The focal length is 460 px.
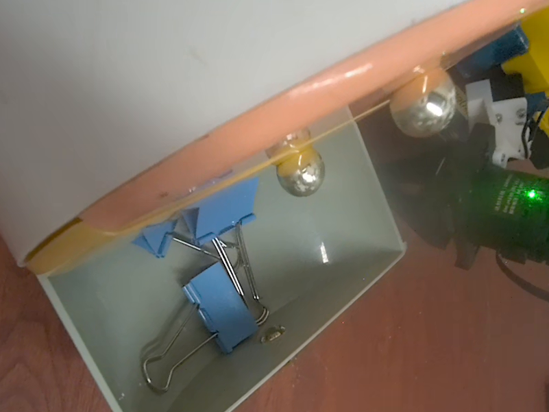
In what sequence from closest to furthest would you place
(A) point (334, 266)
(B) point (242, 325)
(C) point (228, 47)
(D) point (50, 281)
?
(C) point (228, 47)
(D) point (50, 281)
(B) point (242, 325)
(A) point (334, 266)

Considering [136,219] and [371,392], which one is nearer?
[136,219]

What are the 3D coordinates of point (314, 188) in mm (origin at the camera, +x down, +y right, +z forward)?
(-7, 21, 225)

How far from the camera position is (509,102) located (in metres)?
0.378

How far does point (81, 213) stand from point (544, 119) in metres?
0.396

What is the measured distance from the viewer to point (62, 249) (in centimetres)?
13.6

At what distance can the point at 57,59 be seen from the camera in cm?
10.5

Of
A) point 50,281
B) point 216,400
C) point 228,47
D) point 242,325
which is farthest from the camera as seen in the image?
point 242,325

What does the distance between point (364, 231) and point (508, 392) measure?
380mm

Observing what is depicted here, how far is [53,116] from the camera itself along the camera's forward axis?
4.32 inches

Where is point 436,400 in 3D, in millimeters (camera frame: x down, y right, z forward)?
(196, 174, 460)

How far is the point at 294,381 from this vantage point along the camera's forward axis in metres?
0.362

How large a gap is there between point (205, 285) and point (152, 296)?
3.1 cm

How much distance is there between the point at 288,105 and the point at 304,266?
0.257 m

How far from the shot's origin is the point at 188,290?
288mm

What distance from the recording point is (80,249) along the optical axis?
0.138 m

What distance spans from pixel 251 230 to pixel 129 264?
0.289 feet

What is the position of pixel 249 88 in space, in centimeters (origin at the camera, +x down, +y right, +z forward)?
(-2.2, -0.4, 9.8)

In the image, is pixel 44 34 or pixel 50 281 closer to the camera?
pixel 44 34

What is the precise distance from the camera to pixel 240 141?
0.341 feet

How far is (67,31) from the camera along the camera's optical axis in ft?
0.339

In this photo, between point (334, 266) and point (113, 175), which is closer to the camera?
point (113, 175)

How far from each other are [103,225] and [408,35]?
3.29 inches
